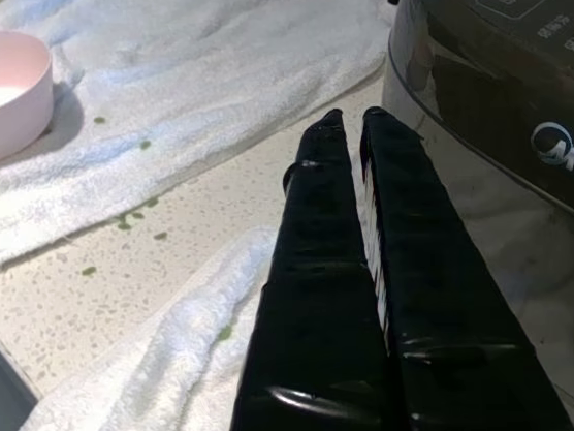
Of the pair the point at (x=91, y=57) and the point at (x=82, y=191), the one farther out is the point at (x=91, y=57).
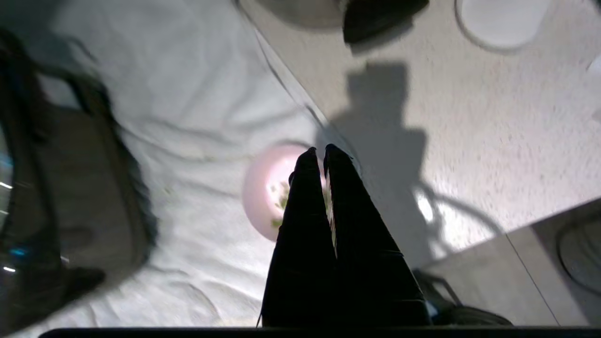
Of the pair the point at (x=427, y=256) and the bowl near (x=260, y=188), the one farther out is the bowl near (x=260, y=188).
